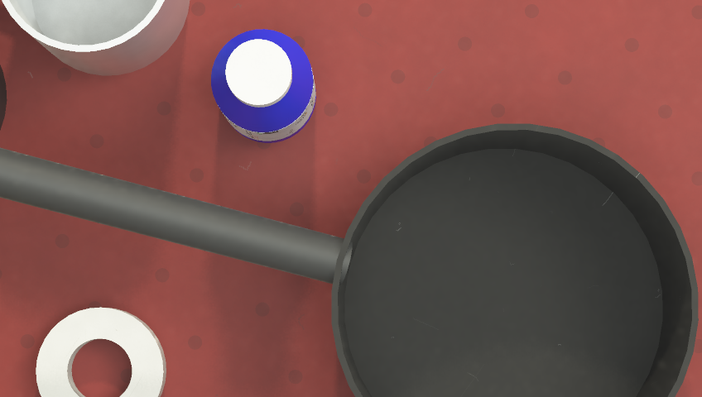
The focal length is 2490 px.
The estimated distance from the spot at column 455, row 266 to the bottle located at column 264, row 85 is 0.17 m.
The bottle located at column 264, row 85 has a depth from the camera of 1.13 m.
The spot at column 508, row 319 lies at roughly 1.24 m from the camera.
